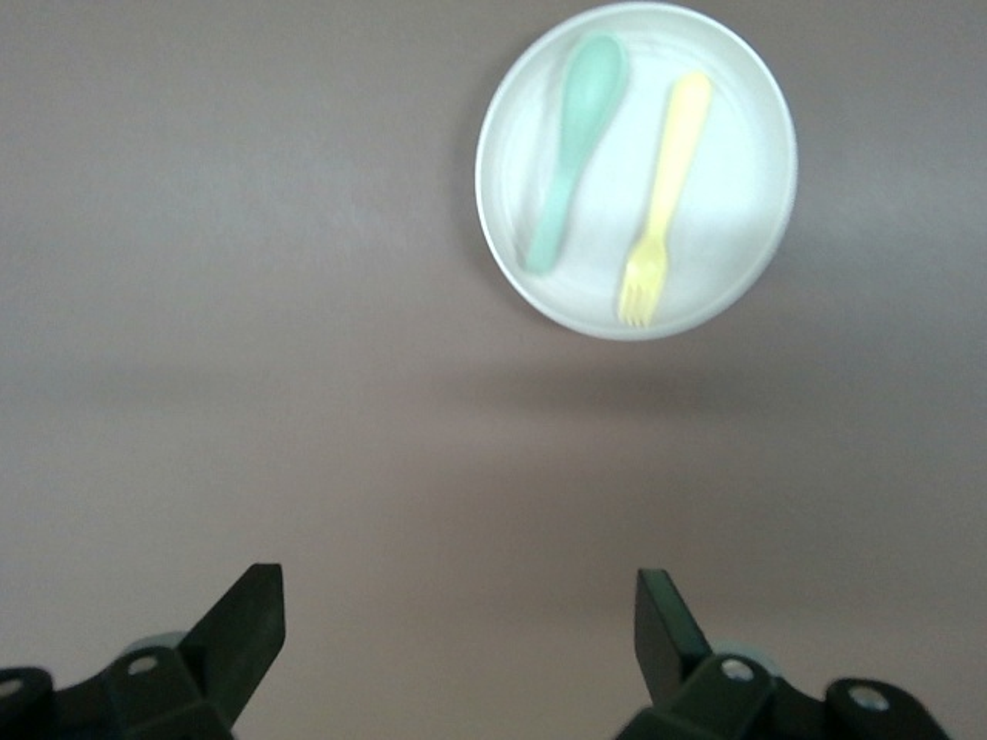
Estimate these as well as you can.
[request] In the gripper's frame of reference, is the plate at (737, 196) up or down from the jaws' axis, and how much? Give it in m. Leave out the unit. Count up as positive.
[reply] 0.160
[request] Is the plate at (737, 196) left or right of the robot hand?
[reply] right
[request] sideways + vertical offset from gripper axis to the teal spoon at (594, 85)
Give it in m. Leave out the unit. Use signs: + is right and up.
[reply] (0.069, 0.223)
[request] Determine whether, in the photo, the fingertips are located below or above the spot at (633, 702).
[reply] above
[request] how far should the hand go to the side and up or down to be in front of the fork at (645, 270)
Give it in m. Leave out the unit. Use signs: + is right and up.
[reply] (0.108, 0.112)
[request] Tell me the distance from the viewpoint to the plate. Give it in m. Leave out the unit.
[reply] 0.391
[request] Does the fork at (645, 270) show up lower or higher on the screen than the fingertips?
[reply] higher
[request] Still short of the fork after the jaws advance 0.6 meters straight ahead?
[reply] no
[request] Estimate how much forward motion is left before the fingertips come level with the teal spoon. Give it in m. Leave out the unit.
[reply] 0.223
